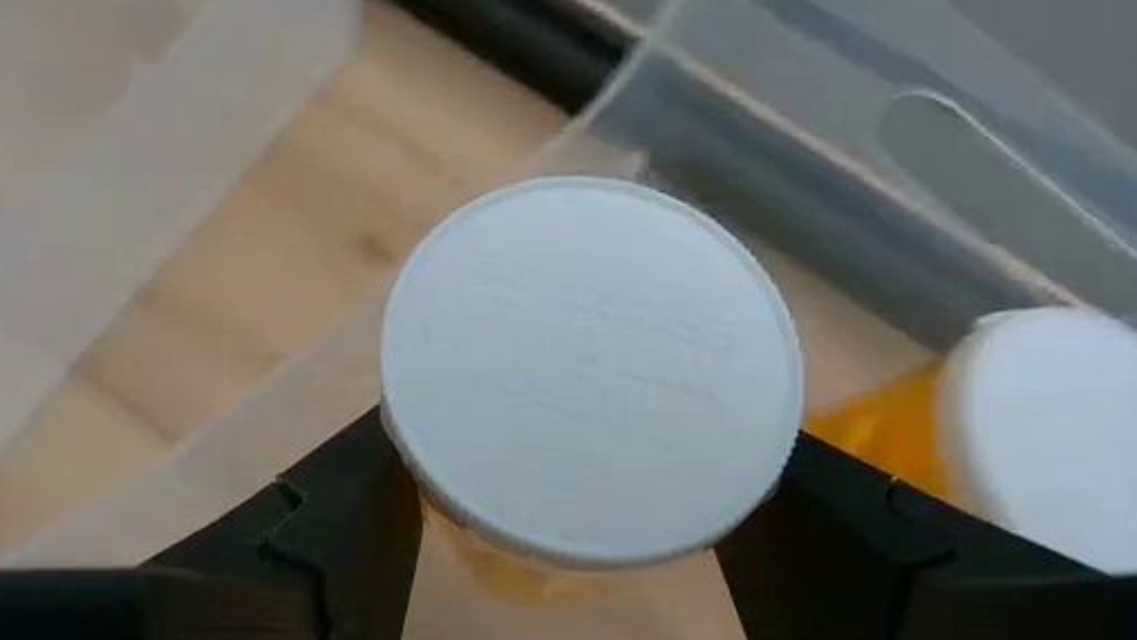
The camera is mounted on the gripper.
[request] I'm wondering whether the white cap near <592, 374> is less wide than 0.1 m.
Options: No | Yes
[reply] Yes
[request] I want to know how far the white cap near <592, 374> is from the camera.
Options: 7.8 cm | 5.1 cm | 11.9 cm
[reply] 7.8 cm
